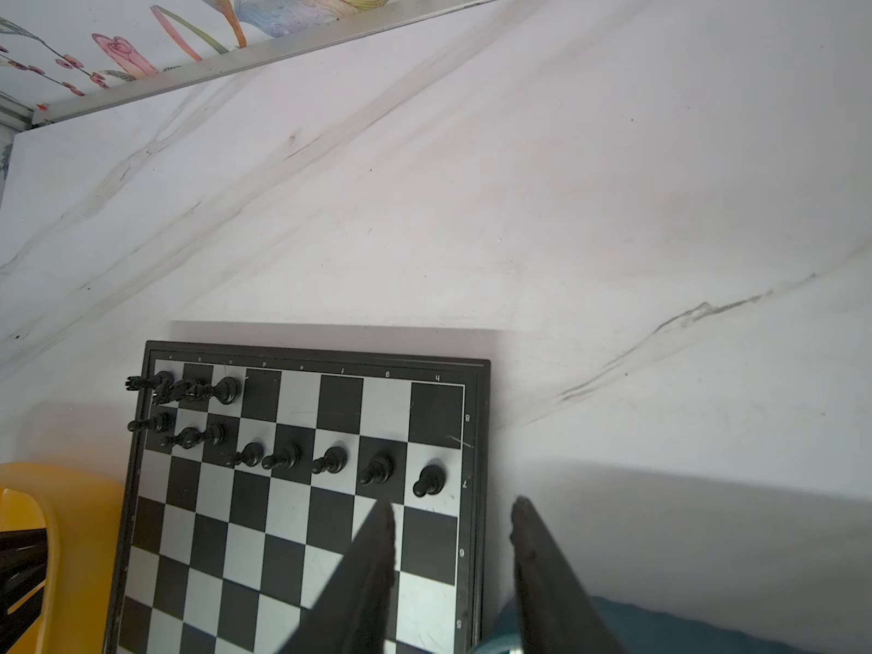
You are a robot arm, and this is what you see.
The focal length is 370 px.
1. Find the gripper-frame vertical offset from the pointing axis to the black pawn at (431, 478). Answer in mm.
down by 89 millimetres
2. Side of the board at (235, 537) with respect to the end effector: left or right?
left
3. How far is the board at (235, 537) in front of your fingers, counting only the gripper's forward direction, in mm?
around 109 millimetres
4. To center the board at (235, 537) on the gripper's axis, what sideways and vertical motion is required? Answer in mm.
left by 154 millimetres; down by 172 millimetres
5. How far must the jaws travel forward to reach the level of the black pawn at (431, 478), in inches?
around 3.4 inches
